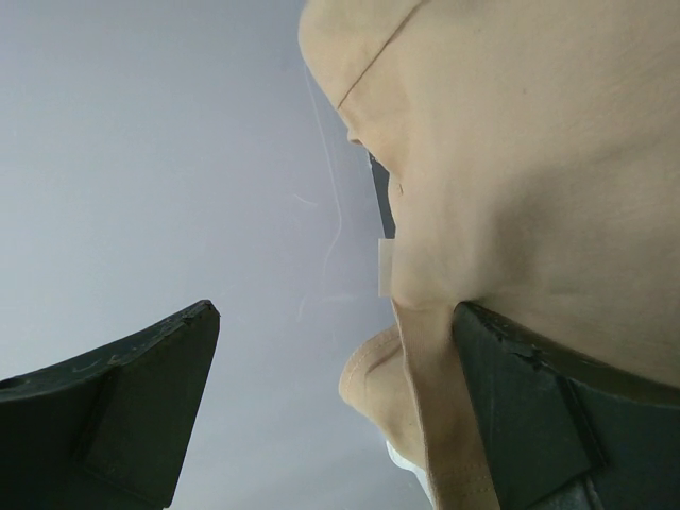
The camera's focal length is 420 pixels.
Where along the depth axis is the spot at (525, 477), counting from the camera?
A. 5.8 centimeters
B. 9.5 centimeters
B
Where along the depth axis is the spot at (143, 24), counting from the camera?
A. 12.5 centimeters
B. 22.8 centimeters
B
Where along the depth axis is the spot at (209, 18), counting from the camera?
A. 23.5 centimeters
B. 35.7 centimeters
A
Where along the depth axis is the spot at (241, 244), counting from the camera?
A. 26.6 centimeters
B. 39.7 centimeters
A
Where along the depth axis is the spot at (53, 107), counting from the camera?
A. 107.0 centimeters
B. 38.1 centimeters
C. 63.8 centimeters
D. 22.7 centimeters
D
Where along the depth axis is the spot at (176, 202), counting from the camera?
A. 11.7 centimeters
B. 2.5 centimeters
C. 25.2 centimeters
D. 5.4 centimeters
C
